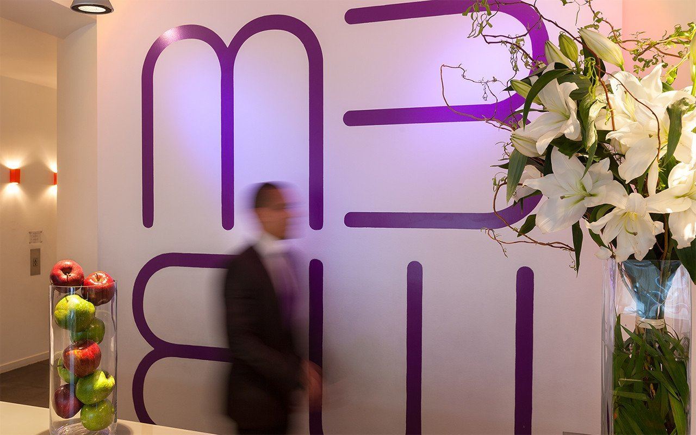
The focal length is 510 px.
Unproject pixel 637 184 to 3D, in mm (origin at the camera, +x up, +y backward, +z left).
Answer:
(54, -825, -464)

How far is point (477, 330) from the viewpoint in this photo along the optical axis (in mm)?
2488

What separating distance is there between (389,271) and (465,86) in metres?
0.99

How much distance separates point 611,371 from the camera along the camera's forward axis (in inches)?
34.3

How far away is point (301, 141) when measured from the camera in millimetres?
2738

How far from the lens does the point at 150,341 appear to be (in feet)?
10.0

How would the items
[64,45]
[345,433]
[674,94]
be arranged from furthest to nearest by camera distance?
1. [64,45]
2. [345,433]
3. [674,94]

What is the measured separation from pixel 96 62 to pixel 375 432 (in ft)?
8.94

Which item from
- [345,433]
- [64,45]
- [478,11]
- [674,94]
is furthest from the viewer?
[64,45]

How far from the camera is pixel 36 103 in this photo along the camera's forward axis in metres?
5.64

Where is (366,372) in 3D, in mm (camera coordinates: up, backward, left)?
(-793, -2635, -93)

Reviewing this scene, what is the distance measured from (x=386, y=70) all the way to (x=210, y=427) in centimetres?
221

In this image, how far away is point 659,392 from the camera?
846 mm

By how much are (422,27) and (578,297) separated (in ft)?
4.89

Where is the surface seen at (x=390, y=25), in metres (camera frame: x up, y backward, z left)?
(0.97, -2.60, -0.21)

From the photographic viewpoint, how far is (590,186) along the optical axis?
80 cm

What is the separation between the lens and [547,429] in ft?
7.82

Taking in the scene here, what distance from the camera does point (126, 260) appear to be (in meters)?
3.13

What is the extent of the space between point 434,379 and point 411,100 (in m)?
1.39

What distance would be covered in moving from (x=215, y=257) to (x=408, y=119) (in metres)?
1.33

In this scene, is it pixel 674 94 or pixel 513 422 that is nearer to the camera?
pixel 674 94

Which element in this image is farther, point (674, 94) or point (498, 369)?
point (498, 369)

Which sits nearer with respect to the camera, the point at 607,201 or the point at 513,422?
the point at 607,201
